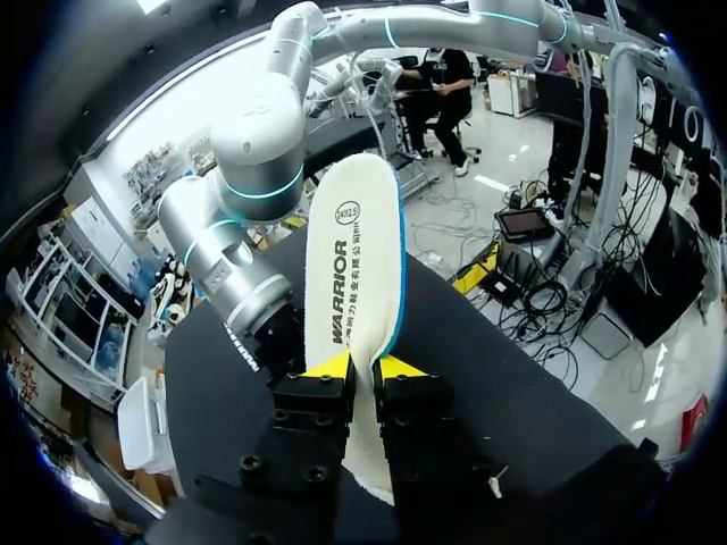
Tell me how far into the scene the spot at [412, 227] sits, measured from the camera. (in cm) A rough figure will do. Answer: 165
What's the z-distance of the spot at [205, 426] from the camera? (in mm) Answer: 318
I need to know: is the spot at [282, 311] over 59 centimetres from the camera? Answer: Nope
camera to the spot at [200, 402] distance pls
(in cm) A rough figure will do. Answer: 36
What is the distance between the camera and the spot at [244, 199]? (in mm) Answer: 249
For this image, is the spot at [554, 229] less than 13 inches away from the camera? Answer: Nope
